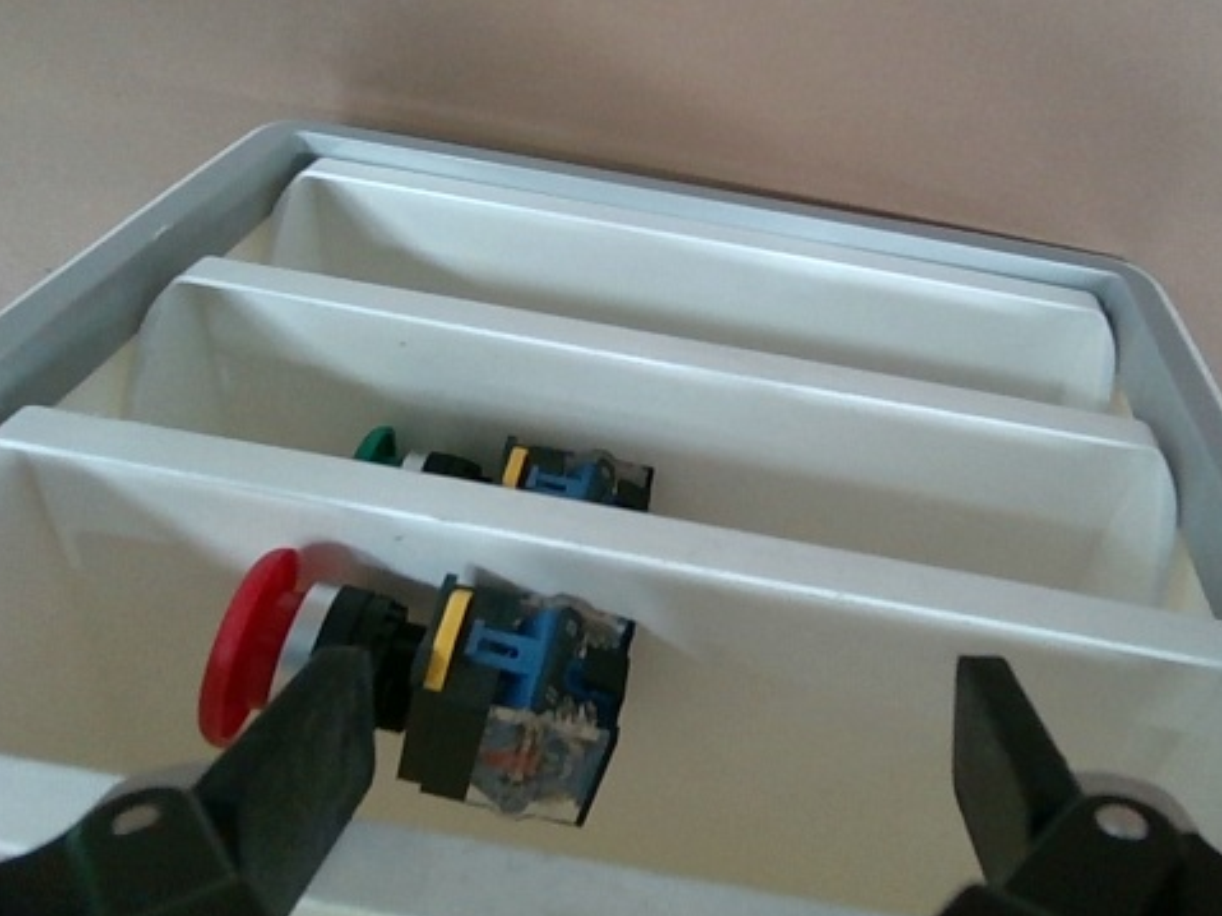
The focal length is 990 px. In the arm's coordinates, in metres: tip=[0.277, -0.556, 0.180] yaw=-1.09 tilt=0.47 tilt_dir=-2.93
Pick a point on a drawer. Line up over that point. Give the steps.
Drawer: pixel (667, 605)
Spot straight below the gripper: (694, 574)
Error right in the image ≈ -0.006 m
Error up in the image ≈ -0.007 m
Image right, in the arm's axes = (cos(yaw), sin(yaw)) = (cos(-1.09), sin(-1.09)) = (0.462, -0.887)
Image up, in the arm's axes = (-sin(yaw), cos(yaw)) = (0.887, 0.462)
Move = error right × image right + error up × image up = -0.006 × (0.462, -0.887) + (-0.007) × (0.887, 0.462) = (-0.009, 0.002) m
Goal = tip + move = (0.277, -0.556) + (-0.009, 0.002) = (0.268, -0.554) m
Distance to move = √((-0.009)² + 0.002²) = 0.009 m
Already lined up (within 0.02 m)? 0.009 < 0.02, so yes
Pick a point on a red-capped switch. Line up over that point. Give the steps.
Red-capped switch: pixel (401, 667)
Spot straight below the gripper: (694, 574)
Error right in the image ≈ -0.055 m
Error up in the image ≈ -0.013 m
Image right, in the arm's axes = (cos(yaw), sin(yaw)) = (cos(-1.09), sin(-1.09)) = (0.462, -0.887)
Image up, in the arm's axes = (-sin(yaw), cos(yaw)) = (0.887, 0.462)
Move = error right × image right + error up × image up = -0.055 × (0.462, -0.887) + (-0.013) × (0.887, 0.462) = (-0.037, 0.043) m
Goal = tip + move = (0.277, -0.556) + (-0.037, 0.043) = (0.240, -0.513) m
Distance to move = √((-0.037)² + 0.043²) = 0.057 m
Already lined up (within 0.02 m)? 0.057 ≥ 0.02, so no
